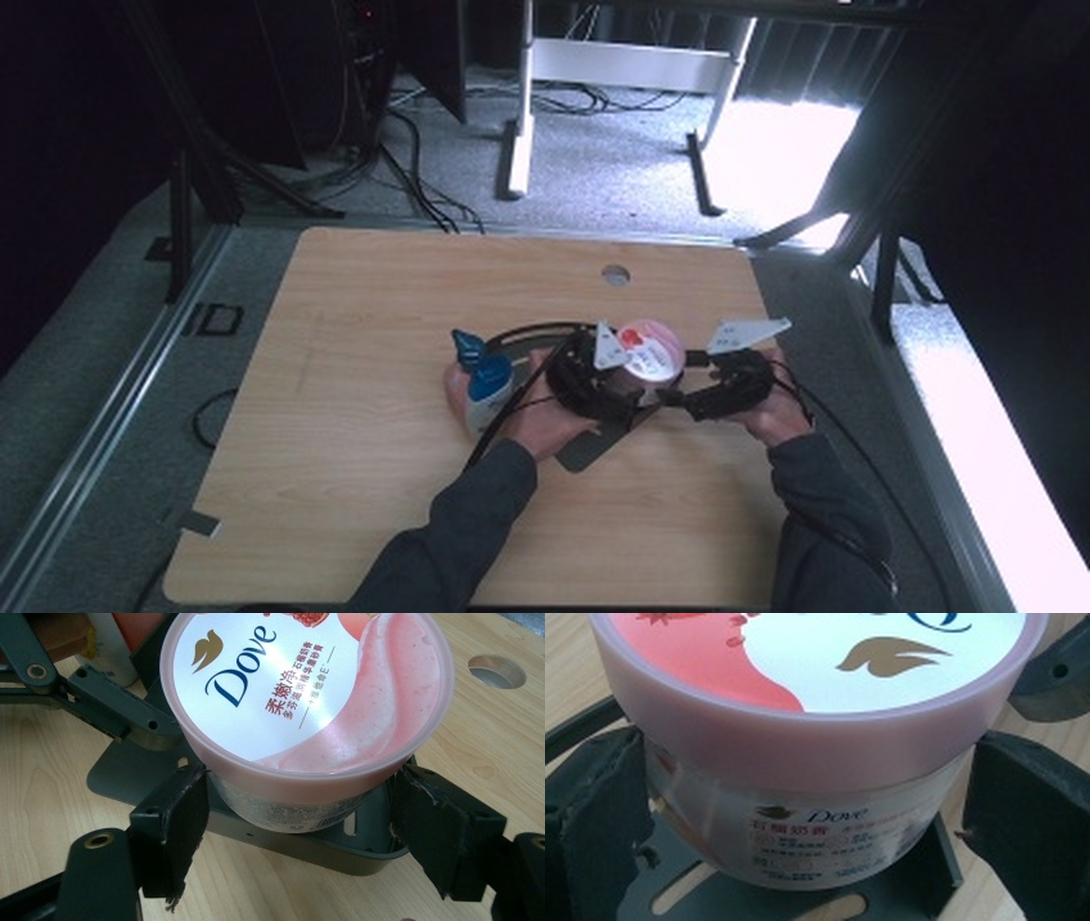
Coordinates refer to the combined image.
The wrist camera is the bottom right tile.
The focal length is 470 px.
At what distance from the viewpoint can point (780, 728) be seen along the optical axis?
0.064 metres

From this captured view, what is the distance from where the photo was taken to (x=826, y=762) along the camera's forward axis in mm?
69

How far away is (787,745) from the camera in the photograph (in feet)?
0.218

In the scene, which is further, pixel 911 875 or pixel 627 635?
pixel 911 875

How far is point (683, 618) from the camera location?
0.243 ft

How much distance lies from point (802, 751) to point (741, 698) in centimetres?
1.2

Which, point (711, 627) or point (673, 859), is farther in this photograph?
point (673, 859)

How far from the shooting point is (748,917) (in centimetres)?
17.5

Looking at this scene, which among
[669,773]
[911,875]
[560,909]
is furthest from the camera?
[911,875]

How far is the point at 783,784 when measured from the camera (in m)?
0.074

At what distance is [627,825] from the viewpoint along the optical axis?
0.082 metres

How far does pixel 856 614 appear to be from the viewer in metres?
0.078

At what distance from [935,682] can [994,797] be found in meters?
0.025

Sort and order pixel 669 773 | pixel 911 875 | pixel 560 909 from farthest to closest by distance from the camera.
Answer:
pixel 911 875 → pixel 669 773 → pixel 560 909

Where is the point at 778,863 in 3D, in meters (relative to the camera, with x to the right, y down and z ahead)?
(-0.008, 0.020, 0.097)

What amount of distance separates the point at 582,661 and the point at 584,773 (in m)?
0.212

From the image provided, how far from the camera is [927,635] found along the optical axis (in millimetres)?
77

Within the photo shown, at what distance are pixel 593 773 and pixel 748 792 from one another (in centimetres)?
2.6

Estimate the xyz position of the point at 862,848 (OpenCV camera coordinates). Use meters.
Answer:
(0.009, 0.016, 0.095)

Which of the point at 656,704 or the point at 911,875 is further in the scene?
the point at 911,875

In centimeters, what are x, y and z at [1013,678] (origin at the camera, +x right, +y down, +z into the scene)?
(3.1, -1.4, 7.7)

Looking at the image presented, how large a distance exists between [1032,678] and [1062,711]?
0.45 inches

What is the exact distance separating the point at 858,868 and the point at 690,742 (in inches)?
1.89
